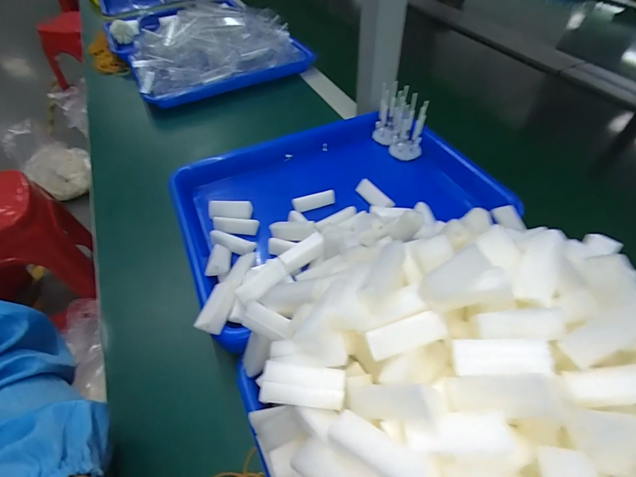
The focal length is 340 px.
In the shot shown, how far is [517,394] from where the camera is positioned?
164 mm

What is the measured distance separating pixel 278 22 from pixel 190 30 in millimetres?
178

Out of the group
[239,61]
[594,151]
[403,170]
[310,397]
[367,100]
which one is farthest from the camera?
[594,151]

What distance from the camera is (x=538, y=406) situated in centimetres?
16.0

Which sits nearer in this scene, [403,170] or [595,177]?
[403,170]

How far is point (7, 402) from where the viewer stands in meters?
0.240

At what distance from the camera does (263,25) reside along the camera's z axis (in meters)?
0.731

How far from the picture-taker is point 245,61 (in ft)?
2.179

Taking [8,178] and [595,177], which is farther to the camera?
[595,177]

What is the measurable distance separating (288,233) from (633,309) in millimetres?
262

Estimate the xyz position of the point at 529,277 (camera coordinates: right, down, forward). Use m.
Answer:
(0.134, 0.025, 0.217)

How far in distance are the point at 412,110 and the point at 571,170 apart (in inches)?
44.27

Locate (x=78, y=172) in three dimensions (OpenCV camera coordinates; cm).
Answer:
(-113.0, -31.2, 162.0)

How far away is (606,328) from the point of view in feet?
0.563

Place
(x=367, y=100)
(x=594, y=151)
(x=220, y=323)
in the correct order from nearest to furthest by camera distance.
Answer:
(x=220, y=323)
(x=367, y=100)
(x=594, y=151)

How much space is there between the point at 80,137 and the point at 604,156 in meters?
2.161

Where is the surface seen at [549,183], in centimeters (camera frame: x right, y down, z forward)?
(85.4, -20.3, 126.6)

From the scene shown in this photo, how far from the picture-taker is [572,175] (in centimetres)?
122.8

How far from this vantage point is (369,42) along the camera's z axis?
44.0 centimetres

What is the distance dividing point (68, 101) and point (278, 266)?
5.803 ft

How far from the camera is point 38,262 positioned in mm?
951

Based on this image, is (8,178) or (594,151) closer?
(8,178)

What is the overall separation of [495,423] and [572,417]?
0.035 meters
